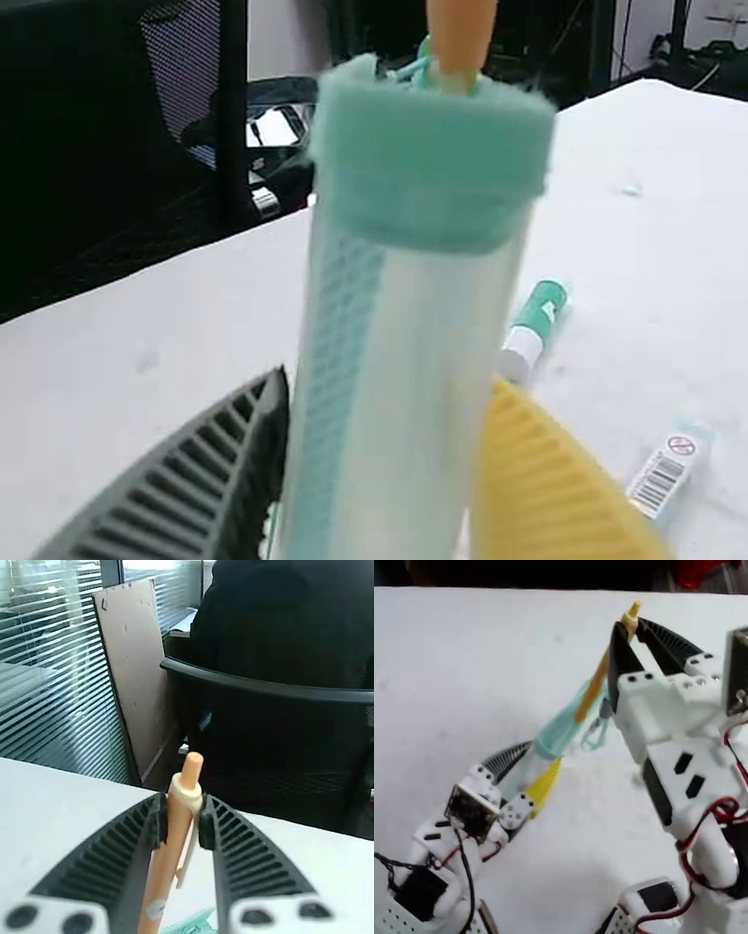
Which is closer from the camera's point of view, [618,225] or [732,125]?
[618,225]

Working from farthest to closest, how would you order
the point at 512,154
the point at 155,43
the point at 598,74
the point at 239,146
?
the point at 598,74, the point at 239,146, the point at 155,43, the point at 512,154

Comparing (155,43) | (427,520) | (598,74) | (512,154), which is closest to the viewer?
(512,154)

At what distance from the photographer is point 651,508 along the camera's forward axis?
302mm

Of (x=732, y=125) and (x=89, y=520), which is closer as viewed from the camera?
(x=89, y=520)

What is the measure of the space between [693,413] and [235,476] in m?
0.307

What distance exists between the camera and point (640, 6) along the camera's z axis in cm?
294.2

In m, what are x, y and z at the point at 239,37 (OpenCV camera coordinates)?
(-0.137, -0.247, 0.730)

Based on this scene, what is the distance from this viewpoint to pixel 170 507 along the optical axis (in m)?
0.098

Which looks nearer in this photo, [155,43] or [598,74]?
[155,43]

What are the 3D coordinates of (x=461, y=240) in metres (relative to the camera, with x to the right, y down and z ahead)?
(0.011, -0.005, 0.090)

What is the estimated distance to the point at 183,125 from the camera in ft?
2.436

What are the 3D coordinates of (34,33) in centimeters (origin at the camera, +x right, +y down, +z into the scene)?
(-26.0, -19.0, 54.2)

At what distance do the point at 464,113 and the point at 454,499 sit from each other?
6.2 centimetres

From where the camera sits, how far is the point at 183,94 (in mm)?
717

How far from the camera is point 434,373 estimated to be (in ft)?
0.334

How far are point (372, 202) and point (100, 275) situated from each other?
0.681 m

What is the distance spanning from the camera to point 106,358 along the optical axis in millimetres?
449

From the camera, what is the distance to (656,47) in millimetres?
3041

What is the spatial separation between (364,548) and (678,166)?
0.554 meters

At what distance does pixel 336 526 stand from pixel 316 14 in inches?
110.51

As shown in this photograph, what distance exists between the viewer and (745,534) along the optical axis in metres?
0.297

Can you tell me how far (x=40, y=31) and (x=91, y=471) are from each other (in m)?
0.358
